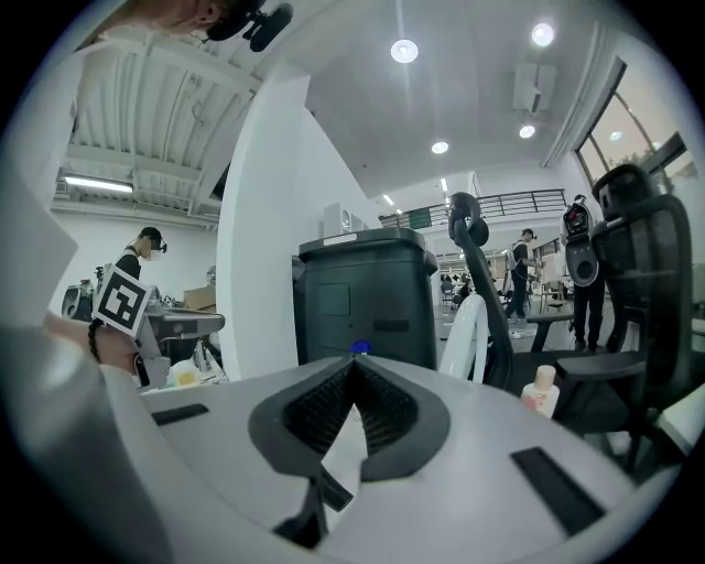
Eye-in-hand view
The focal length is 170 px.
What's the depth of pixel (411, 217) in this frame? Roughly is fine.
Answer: 585 cm, roughly.
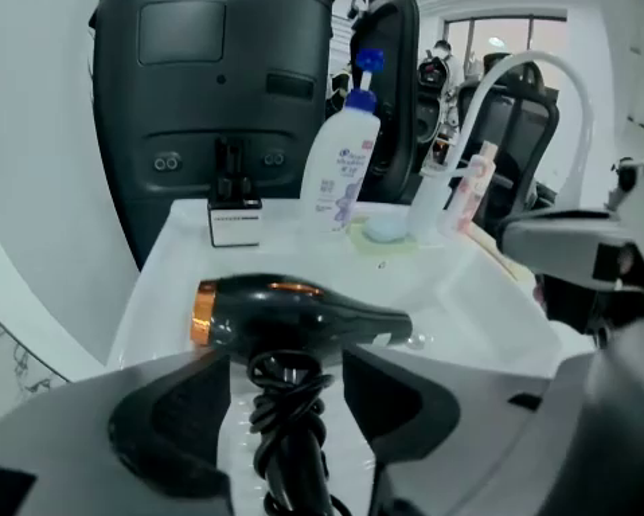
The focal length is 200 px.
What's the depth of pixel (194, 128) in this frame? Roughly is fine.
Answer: 30 cm, roughly.
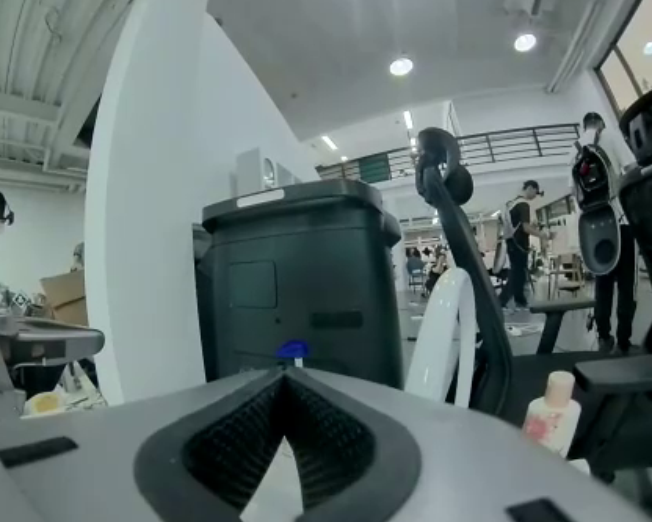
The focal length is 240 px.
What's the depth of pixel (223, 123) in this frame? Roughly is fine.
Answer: 196 cm, roughly.
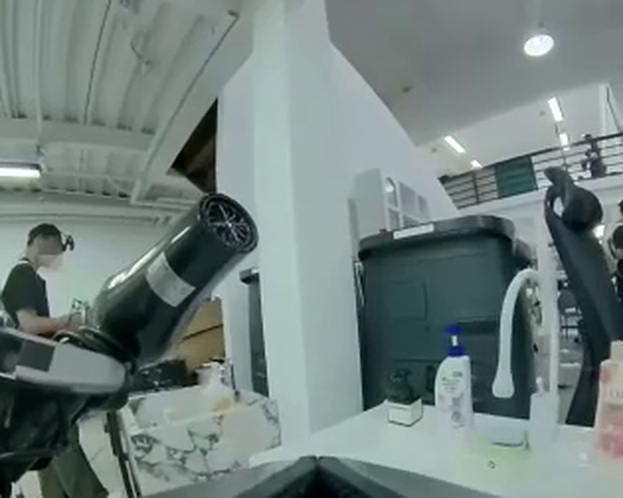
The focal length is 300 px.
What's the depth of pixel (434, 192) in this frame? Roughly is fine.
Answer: 368 cm, roughly.
